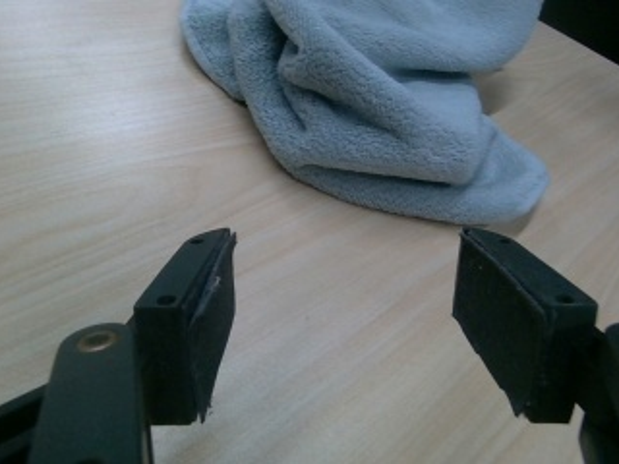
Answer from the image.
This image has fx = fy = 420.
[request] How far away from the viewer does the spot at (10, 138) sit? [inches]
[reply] 7.5
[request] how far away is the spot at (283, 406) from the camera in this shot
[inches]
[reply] 5.7
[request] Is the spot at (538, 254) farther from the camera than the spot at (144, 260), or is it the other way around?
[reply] spot at (538, 254)
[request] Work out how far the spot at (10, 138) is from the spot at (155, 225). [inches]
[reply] 3.3
